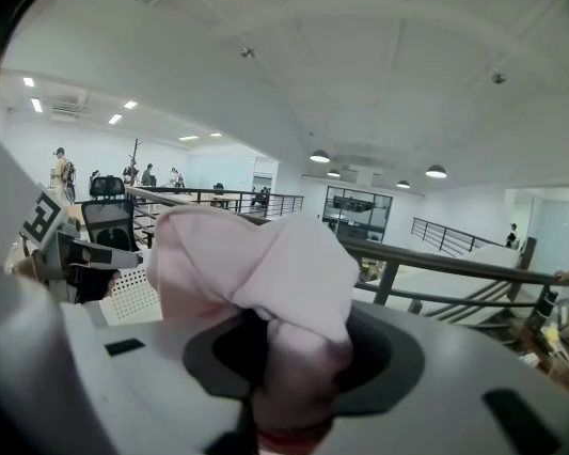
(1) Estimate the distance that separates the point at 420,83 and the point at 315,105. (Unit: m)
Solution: 2.34
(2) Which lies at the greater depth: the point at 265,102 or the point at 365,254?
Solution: point at 265,102
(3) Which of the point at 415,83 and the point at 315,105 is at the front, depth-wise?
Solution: point at 415,83
